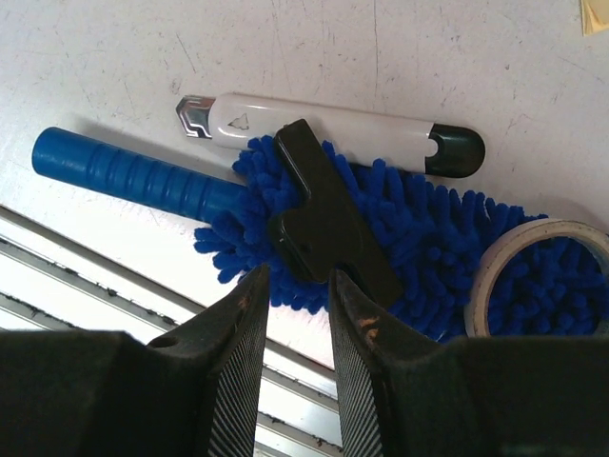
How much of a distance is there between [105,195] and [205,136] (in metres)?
0.066

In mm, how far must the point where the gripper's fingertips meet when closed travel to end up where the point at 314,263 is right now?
19

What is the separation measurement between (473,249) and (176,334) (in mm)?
165

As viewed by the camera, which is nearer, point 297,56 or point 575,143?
point 297,56

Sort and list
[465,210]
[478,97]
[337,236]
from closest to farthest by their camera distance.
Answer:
[337,236] → [465,210] → [478,97]

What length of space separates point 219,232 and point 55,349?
151 mm

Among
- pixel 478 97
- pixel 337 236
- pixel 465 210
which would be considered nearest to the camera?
pixel 337 236

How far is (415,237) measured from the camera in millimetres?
192

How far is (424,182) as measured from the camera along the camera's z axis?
192mm

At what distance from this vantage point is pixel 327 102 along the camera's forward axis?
20.8 centimetres

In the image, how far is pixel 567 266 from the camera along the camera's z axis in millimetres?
205

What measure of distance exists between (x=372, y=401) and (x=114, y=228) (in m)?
0.192

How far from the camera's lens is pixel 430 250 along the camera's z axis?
0.618ft

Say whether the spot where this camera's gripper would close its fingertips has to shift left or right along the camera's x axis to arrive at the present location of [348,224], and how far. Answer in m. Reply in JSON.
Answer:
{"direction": "right", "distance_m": 0.023}

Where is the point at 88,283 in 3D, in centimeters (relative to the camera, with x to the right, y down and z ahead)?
(-12.3, 2.9, 21.5)

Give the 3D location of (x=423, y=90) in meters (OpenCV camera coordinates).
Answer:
(0.068, -0.080, 0.211)

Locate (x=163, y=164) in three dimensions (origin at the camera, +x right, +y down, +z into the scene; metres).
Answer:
(-0.070, -0.034, 0.186)

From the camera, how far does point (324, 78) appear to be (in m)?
0.206

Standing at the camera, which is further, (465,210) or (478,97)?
(478,97)

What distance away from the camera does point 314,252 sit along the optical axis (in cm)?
16.7

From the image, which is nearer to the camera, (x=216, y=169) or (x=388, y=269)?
(x=388, y=269)

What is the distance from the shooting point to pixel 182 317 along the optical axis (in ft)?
0.729

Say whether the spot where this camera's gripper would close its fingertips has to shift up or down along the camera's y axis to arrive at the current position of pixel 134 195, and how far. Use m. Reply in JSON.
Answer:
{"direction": "up", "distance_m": 0.035}

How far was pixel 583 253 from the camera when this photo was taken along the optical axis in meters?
0.205

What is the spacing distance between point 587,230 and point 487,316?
0.220 feet

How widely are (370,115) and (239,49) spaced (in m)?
0.078

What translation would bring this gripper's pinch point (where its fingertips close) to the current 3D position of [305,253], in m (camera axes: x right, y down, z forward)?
(0.003, -0.008, 0.016)
